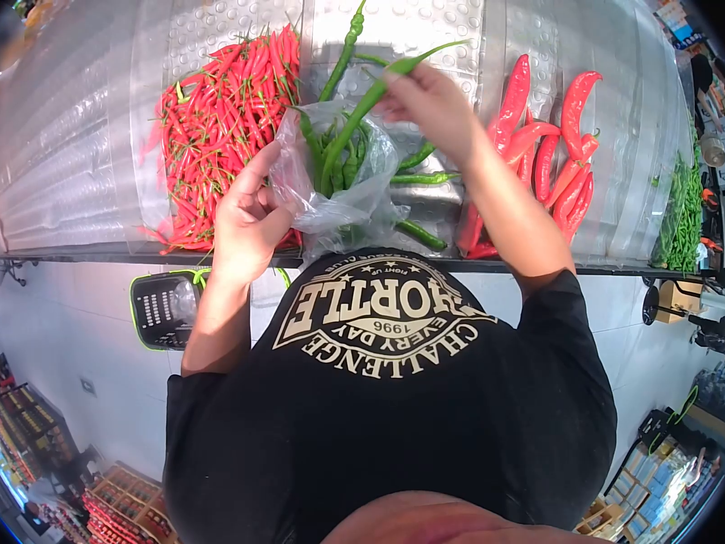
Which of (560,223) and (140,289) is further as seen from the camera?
(140,289)

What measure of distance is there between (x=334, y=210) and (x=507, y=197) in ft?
0.657

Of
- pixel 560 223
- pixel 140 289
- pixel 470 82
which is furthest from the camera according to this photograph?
pixel 140 289

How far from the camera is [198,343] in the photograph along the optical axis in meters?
0.304

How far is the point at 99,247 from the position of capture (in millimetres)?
558

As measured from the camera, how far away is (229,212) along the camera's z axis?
0.826ft

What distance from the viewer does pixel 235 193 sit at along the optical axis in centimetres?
25.1

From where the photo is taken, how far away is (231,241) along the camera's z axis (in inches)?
10.06

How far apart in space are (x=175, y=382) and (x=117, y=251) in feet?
1.750

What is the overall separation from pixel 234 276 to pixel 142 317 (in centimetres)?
128.6

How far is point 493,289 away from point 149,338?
71.39 inches

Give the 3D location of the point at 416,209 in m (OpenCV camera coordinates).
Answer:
(0.105, -0.121, 0.531)

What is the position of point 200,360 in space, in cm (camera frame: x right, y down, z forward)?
(-20.8, 11.6, 30.6)

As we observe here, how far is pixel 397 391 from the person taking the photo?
196 mm

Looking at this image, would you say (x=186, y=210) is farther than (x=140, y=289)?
No

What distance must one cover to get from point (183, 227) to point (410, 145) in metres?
0.480

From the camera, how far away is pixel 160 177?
1.485ft

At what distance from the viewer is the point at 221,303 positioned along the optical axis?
0.287 meters

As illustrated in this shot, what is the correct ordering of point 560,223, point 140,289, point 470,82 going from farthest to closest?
point 140,289
point 560,223
point 470,82

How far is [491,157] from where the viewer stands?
0.843 feet

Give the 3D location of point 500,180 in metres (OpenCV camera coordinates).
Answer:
(0.150, -0.098, 0.264)

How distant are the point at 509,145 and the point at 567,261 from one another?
0.231 metres
